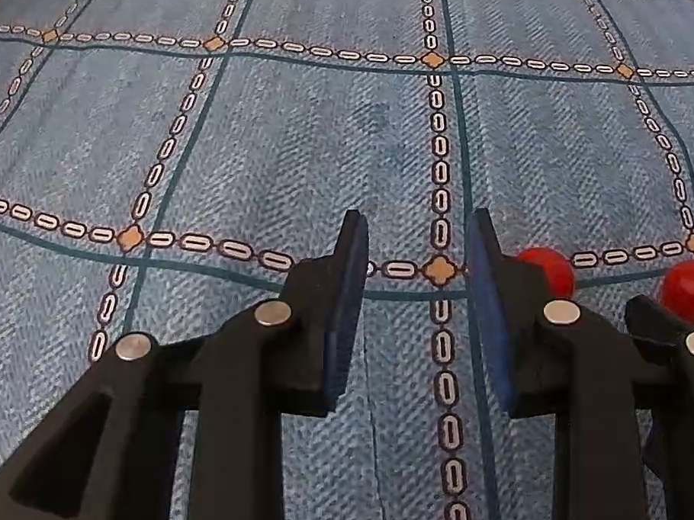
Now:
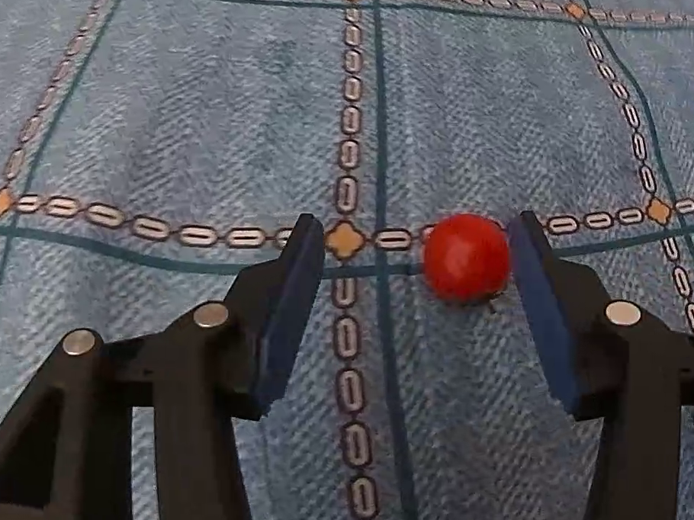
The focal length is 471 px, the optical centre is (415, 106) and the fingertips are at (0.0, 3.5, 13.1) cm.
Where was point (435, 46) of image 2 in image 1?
[506, 108]
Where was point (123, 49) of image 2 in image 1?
[236, 108]
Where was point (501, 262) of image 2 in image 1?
[566, 286]
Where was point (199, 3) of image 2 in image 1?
[299, 68]
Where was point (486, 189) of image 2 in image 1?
[553, 228]
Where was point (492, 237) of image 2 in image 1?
[559, 266]
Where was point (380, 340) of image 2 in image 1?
[470, 348]
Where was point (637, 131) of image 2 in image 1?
[679, 177]
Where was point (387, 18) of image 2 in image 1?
[465, 84]
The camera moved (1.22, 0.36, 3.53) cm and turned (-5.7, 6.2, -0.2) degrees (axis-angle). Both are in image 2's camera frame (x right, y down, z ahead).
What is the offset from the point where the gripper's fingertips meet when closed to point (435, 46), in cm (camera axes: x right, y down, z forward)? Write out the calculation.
Match in image 1: (506, 108)
Lens distortion: too large to triangulate
Estimated depth ≈ 20.1 cm
Right of the camera = (x - centre x) * depth / focal length = (435 - 415) * 20.1 / 471 = 0.9 cm
Down from the camera = (y - centre y) * depth / focal length = (46 - 106) * 20.1 / 471 = -2.6 cm
From the fingertips = (right, down, depth) - fingertips = (0.9, -2.6, 20.1) - (0.0, 3.5, 13.1) = (0.9, -6.1, 7.0) cm
Is that point where the fingertips would close? no
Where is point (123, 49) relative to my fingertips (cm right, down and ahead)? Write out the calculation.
Match in image 1: (236, 108)
Lens distortion: too large to triangulate
Estimated depth ≈ 16.4 cm
Right of the camera ≈ -11.9 cm
Down from the camera ≈ -2.3 cm
From the fingertips = (right, down, depth) - fingertips = (-11.9, -2.3, 16.4) - (0.0, 3.5, 13.1) = (-11.9, -5.8, 3.3) cm
Is that point where the fingertips would close? no
